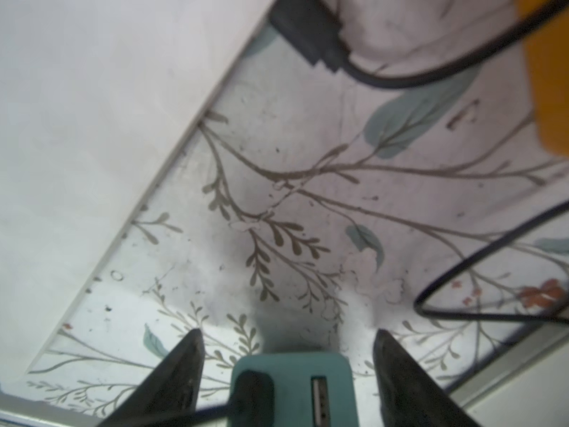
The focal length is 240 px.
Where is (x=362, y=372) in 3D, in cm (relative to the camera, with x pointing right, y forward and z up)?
(3.9, 11.9, -7.4)

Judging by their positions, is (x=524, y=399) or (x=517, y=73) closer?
(x=517, y=73)

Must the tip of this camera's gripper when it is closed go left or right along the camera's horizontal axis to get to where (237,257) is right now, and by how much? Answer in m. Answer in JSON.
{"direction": "left", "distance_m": 0.020}

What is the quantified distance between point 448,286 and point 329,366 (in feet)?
0.180

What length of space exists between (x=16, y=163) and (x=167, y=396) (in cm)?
7.1

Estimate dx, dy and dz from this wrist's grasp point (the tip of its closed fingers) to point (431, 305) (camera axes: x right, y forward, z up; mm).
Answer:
(57, 0, 14)

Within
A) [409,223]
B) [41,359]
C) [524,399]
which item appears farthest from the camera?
[41,359]

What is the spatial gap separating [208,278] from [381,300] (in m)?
0.070

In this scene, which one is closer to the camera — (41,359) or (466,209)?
(466,209)

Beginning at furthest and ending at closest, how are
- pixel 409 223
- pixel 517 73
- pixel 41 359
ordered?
pixel 41 359
pixel 409 223
pixel 517 73

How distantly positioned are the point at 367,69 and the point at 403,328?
97 mm

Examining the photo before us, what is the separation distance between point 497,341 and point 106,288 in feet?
0.551

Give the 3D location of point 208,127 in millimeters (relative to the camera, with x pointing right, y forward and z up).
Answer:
(-21, 68, 23)

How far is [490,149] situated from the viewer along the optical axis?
68 mm

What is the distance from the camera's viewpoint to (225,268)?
3.61 inches

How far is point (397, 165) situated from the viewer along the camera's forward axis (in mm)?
71

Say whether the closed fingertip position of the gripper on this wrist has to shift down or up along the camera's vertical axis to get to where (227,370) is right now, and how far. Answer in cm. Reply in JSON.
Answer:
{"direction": "down", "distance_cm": 2.5}

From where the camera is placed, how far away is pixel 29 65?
5.1cm

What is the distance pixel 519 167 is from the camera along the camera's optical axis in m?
0.070

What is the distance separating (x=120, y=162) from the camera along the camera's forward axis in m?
0.061

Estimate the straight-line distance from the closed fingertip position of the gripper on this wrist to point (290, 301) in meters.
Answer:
0.016

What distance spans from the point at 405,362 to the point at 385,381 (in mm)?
16

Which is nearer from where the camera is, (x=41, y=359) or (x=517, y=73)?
(x=517, y=73)

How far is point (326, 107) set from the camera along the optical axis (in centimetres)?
6.4

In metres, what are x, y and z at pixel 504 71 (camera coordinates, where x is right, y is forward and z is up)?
(0.056, 0.059, 0.034)

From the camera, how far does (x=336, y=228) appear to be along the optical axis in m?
0.082

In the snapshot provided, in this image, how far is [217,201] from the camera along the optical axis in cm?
7.9
